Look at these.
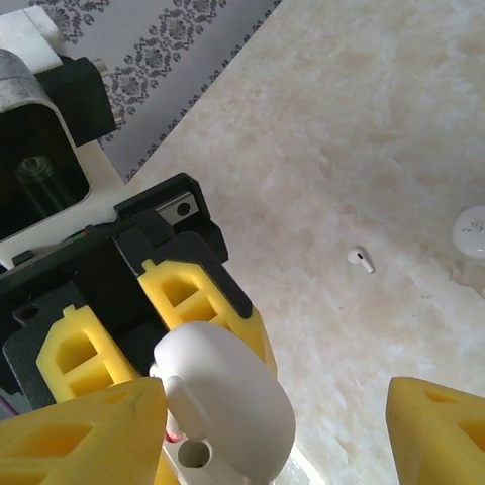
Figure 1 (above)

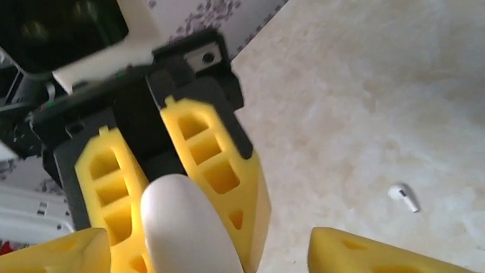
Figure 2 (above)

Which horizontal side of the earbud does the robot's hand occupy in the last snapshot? Left.
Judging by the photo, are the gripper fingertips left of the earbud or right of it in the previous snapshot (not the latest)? Left.
